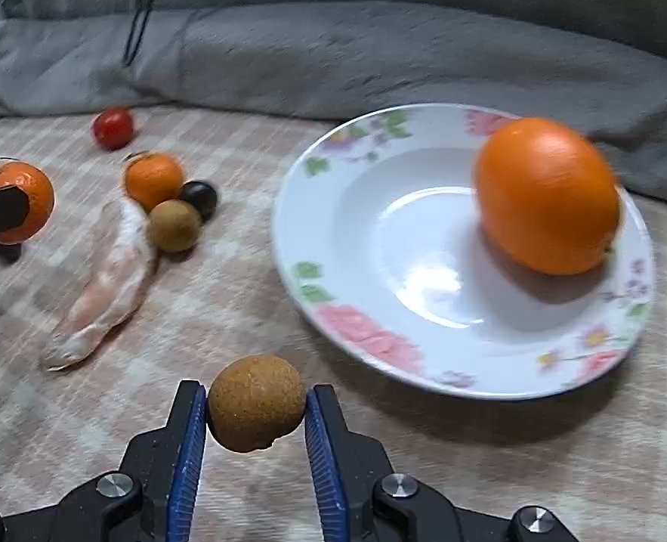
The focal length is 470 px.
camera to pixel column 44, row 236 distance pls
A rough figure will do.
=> Roughly 10 in.
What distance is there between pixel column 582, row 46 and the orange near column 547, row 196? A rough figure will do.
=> Roughly 6 in.
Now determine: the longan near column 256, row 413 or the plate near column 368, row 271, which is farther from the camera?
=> The plate.
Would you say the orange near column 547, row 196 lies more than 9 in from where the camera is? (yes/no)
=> No.
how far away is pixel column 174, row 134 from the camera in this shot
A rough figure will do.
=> Roughly 12 in.
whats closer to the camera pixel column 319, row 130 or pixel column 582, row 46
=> Pixel column 582, row 46.
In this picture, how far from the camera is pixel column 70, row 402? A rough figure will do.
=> Roughly 7 in.
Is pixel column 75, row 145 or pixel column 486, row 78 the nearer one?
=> Pixel column 486, row 78.
